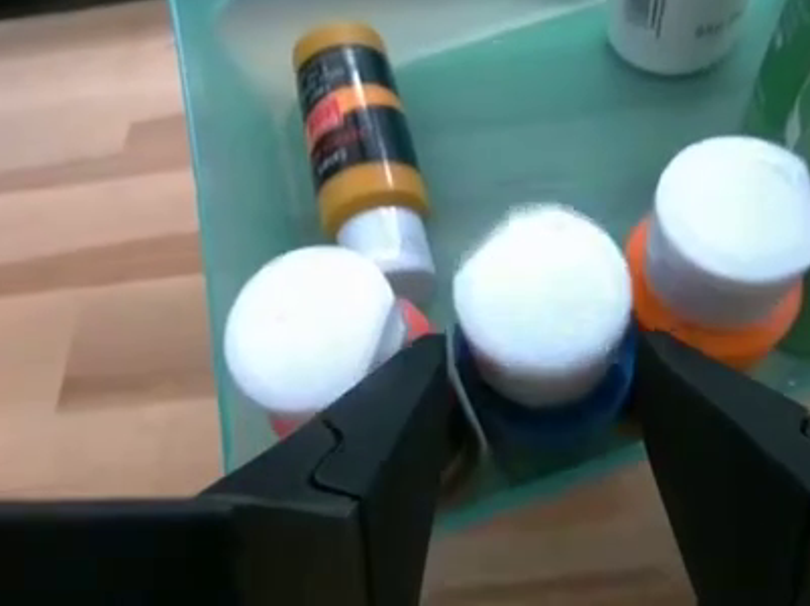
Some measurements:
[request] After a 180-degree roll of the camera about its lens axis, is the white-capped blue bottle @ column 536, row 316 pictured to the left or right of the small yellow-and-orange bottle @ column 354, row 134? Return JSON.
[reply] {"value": "left"}
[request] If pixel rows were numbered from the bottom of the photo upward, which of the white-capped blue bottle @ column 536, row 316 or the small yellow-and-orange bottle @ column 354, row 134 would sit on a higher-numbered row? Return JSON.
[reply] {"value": "the small yellow-and-orange bottle"}
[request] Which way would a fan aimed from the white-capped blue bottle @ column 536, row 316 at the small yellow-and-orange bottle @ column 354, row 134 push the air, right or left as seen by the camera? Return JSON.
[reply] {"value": "left"}
